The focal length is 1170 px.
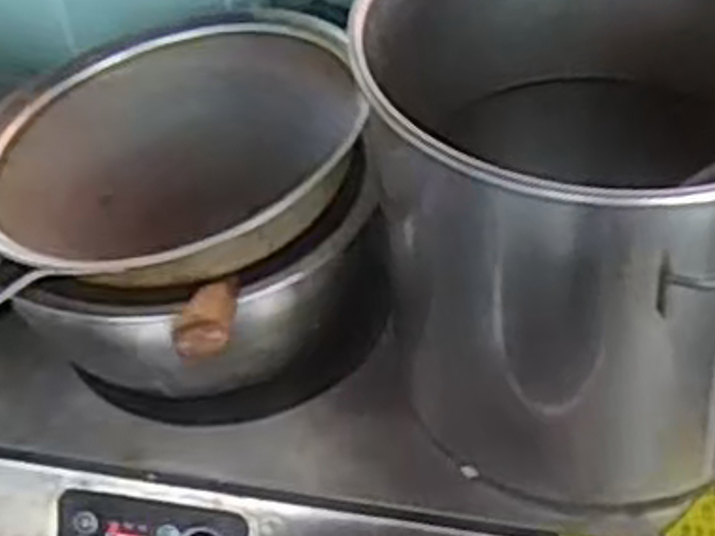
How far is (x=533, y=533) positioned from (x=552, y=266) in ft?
0.658

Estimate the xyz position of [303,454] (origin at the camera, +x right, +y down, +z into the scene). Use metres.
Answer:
(-0.036, 0.133, 0.844)

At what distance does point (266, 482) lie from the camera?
0.833m

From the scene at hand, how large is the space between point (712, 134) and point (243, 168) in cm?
35.3

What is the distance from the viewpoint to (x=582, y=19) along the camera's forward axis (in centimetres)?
76.8

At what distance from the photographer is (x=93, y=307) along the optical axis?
779mm

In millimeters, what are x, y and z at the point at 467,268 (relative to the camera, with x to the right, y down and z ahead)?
(67, 0, 707)

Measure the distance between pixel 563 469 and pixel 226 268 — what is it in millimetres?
254

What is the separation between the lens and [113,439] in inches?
33.99

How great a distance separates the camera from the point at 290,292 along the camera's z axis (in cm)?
82.0

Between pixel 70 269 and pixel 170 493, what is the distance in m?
0.195

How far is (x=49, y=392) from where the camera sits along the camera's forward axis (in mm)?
916

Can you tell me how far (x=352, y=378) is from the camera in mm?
886

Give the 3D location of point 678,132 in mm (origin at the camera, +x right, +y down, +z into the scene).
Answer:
(221, -94, 785)

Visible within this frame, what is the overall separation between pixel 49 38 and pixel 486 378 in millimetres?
526

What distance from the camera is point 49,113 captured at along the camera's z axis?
880 mm

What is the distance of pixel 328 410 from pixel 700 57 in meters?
0.367

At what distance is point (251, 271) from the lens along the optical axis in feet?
2.514
